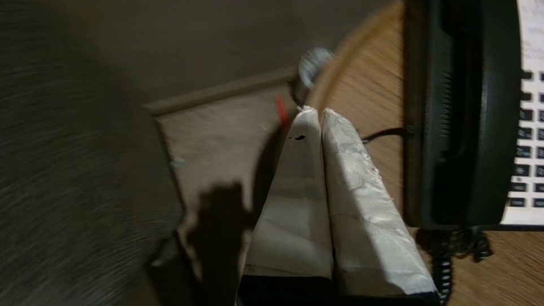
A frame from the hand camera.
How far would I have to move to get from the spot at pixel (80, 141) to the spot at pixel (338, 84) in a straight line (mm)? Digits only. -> 229
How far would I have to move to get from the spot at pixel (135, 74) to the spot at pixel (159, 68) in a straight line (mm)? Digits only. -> 36
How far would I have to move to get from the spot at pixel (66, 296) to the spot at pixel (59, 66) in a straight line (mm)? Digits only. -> 184
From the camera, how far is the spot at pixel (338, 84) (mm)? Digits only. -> 339
